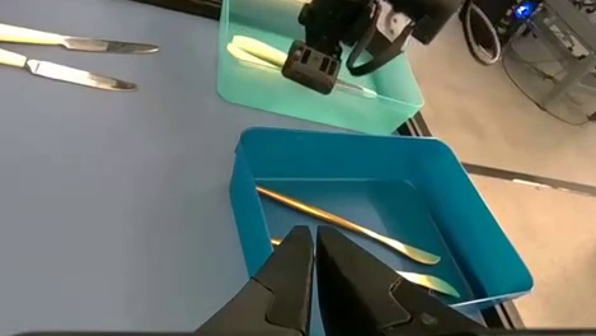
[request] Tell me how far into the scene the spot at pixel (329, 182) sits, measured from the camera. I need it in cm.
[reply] 45.7
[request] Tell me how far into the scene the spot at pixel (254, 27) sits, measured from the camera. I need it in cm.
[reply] 58.9
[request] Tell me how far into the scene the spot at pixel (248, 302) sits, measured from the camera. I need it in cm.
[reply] 6.5
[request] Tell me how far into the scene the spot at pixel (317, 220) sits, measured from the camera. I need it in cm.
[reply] 41.6
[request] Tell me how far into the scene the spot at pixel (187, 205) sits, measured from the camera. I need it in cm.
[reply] 36.8
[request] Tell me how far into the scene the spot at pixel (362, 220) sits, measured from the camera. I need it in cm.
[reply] 44.0
